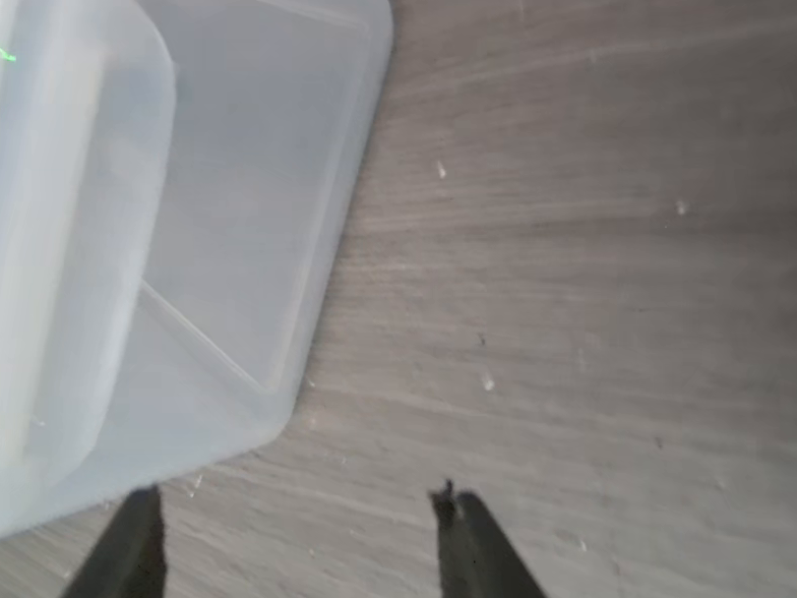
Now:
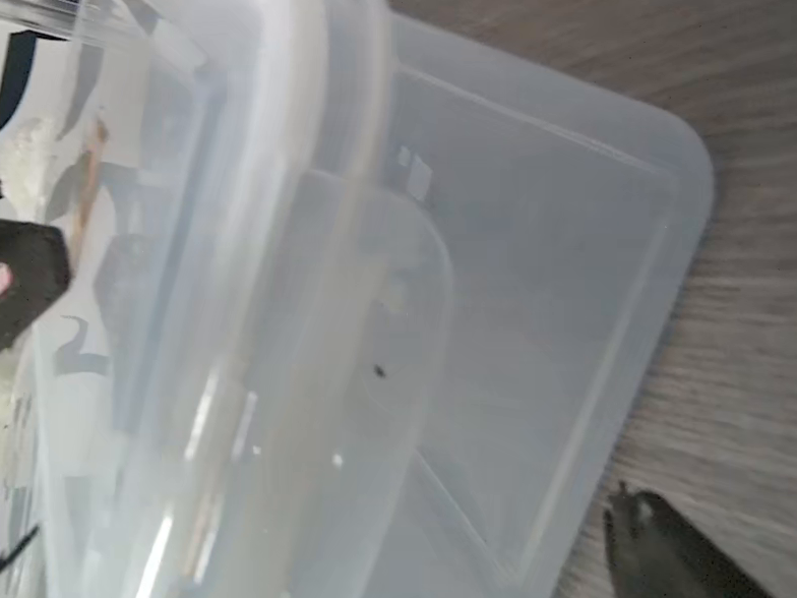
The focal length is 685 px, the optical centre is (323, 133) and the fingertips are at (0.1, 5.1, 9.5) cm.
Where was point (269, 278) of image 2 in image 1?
[1, 64]
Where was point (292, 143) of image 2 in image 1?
out of view
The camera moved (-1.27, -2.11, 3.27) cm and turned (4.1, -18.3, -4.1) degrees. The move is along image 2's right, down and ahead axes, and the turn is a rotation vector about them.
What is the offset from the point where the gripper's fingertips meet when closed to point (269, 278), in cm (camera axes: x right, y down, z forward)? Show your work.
Same point in image 1: (1, 64)
Lens distortion: small, but non-square pixels can throw off triangulation
Depth ≈ 9.3 cm
Right of the camera ≈ -0.7 cm
Down from the camera ≈ 1.8 cm
From the fingertips = (right, down, depth) - fingertips = (-0.7, 1.8, 9.3) - (0.1, 5.1, 9.5) = (-0.8, -3.3, -0.2) cm
If I closed now, would that point be between the fingertips? no
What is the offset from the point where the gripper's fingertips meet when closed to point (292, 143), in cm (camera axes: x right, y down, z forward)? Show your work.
Same point in image 1: out of view, so can't triangulate
Depth ≈ 9.2 cm
Right of the camera = (x - centre x) · depth / focal length = (292 - 323) · 9.2 / 685 = -0.4 cm
Down from the camera = (y - centre y) · depth / focal length = (143 - 133) · 9.2 / 685 = 0.1 cm
From the fingertips = (right, down, depth) - fingertips = (-0.4, 0.1, 9.2) - (0.1, 5.1, 9.5) = (-0.5, -5.0, -0.3) cm
If I closed now, would that point be between the fingertips? no
